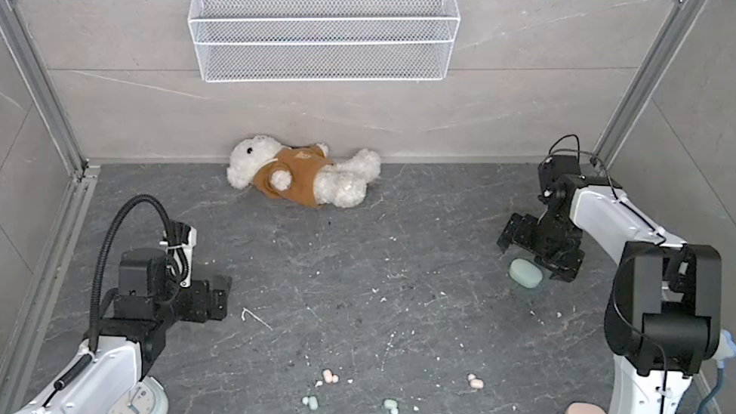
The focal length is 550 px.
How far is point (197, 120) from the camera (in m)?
1.18
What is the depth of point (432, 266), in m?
1.06
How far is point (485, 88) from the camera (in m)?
1.12
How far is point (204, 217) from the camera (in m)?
1.14
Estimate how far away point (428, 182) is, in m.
1.20
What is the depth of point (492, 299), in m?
1.02
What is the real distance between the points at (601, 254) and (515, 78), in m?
0.39
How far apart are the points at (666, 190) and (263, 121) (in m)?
0.81
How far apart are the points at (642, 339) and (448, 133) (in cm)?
70.6
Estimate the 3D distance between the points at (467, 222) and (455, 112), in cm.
23.7
